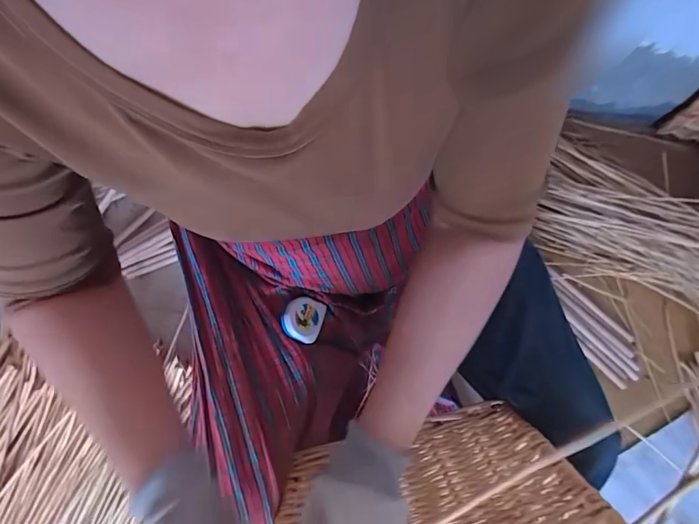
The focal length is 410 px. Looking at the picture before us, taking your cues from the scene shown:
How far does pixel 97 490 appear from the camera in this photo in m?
0.761

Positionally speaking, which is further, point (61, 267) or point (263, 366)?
point (263, 366)

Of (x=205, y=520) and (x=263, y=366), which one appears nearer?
(x=205, y=520)

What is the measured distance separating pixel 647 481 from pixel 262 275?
877 mm

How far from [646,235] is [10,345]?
1347 mm

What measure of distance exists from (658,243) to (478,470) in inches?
28.00

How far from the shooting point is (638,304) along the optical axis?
87.9 centimetres

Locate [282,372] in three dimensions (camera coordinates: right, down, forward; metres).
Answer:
(-0.080, 0.131, 0.488)

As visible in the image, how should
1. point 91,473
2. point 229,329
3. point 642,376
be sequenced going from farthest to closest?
1. point 642,376
2. point 91,473
3. point 229,329

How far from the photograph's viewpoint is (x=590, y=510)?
14.45 inches

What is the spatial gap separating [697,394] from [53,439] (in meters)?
1.255

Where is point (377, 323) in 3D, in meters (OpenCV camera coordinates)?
(0.039, 0.088, 0.583)

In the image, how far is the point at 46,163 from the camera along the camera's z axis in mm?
260

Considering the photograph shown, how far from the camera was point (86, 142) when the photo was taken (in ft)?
0.776

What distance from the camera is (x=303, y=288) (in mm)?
521

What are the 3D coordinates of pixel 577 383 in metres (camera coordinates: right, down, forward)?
(0.253, 0.135, 0.456)

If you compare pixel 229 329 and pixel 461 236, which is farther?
pixel 229 329

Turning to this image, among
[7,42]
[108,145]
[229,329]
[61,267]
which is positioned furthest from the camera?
[229,329]

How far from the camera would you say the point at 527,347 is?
1.584ft

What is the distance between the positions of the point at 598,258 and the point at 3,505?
126.1 centimetres

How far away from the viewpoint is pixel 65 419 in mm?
804

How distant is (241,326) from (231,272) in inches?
2.63

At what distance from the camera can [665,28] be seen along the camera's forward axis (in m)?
0.725
